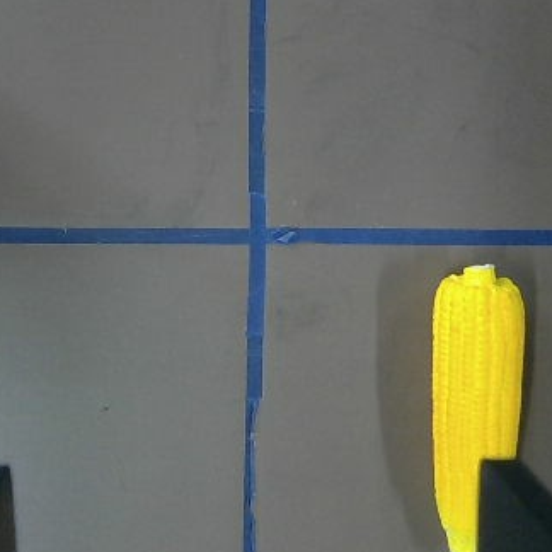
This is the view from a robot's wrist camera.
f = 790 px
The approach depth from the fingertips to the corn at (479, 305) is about 282 millimetres.
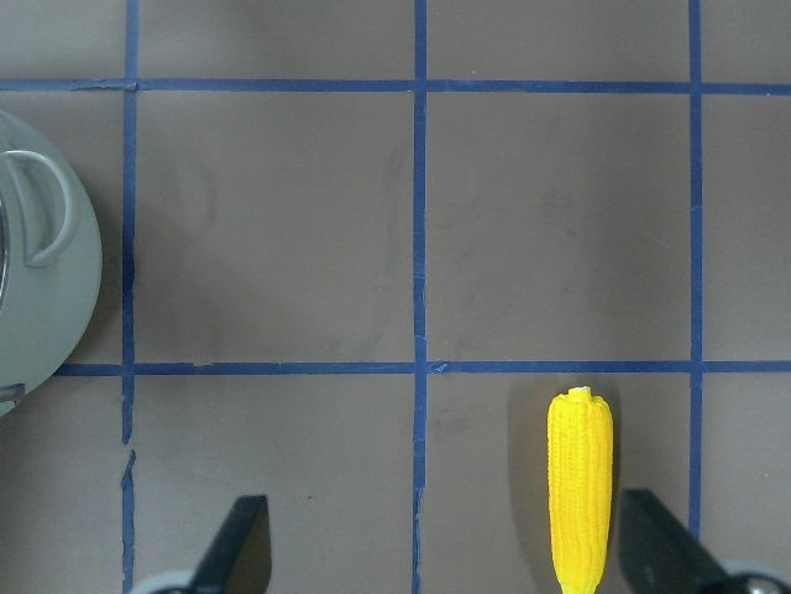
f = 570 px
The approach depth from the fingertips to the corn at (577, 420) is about 281 millimetres.
